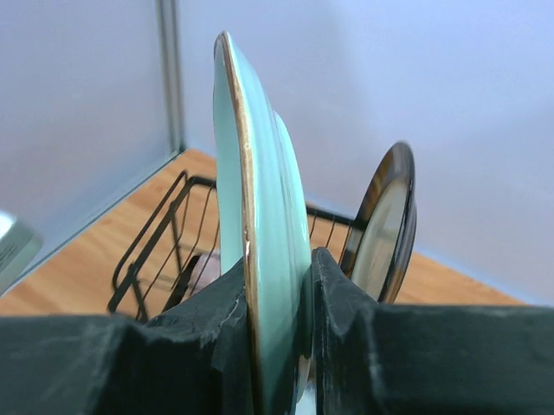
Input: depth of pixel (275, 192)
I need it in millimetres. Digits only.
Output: 110
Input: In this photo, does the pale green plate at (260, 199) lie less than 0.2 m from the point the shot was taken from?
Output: yes
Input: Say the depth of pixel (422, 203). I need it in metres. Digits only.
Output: 0.705
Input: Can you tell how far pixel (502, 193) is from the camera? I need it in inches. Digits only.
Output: 24.2
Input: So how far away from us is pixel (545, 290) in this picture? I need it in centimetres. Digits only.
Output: 68.3
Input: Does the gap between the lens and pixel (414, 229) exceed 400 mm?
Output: no
